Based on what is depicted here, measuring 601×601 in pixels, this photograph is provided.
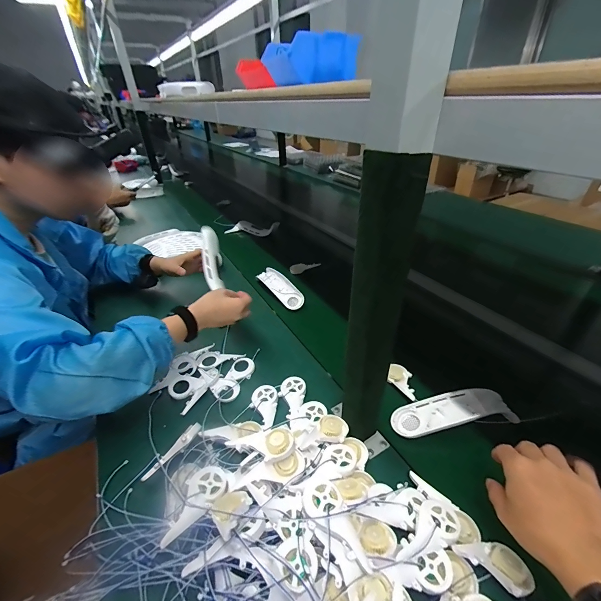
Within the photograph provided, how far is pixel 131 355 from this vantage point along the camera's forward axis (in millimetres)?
456

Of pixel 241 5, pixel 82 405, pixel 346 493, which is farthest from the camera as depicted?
pixel 241 5

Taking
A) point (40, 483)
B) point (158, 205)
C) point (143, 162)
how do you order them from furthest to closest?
point (143, 162) → point (158, 205) → point (40, 483)

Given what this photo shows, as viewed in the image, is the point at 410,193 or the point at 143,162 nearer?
the point at 410,193

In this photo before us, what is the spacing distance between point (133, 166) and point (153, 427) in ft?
7.464

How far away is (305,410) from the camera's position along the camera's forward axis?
0.492 meters

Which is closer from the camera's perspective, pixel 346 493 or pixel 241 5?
pixel 346 493

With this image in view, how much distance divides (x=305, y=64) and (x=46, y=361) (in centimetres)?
57.3

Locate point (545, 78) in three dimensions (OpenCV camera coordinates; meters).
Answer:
(0.145, -0.131, 0.178)

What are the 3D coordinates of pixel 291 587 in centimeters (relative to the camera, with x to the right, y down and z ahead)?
(-0.9, 27.6, 29.0)

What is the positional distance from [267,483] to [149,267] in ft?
2.011

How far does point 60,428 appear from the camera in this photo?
2.087 feet

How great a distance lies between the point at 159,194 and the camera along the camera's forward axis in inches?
68.27

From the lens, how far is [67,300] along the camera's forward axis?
2.004ft

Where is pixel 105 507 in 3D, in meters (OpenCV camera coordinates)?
(-0.255, 0.271, 0.395)

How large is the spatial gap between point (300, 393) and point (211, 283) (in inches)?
12.25

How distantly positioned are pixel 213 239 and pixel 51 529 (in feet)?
2.218

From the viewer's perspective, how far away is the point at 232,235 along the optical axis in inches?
48.87

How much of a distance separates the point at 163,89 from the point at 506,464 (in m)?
1.561

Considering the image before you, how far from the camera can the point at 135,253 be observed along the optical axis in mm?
834

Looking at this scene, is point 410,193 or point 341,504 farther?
point 341,504

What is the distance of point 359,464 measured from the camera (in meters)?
0.418

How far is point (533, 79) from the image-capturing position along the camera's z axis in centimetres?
18.3
